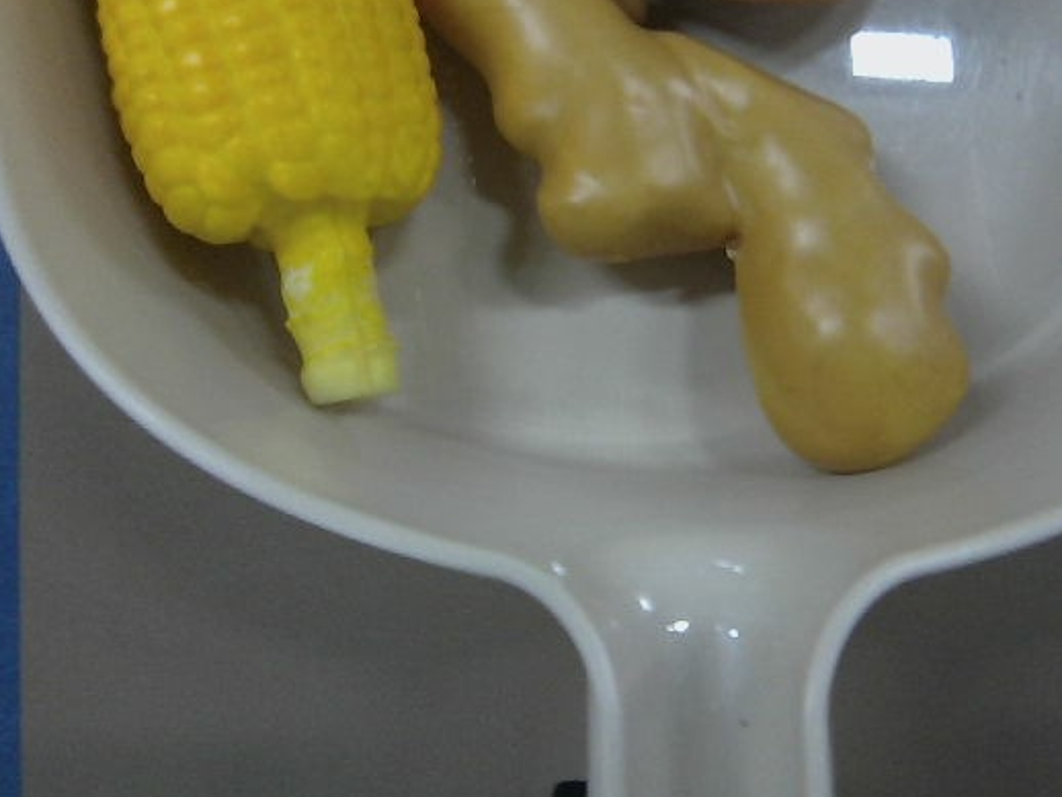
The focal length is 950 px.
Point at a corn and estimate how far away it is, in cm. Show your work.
Pixel: (247, 29)
Opposite edges: (123, 132), (429, 64)
Size in pixels = √((429 − 123)² + (132 − 64)²) = 313 px
Real size ≈ 5.0 cm
Distance = focal length × real size / size in pixels = 950 × 5.0 / 313 = 15.2 cm
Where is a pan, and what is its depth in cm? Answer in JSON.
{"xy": [663, 541], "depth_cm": 14.0}
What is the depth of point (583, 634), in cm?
12.2
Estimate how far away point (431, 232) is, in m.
0.19
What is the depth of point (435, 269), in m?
0.19
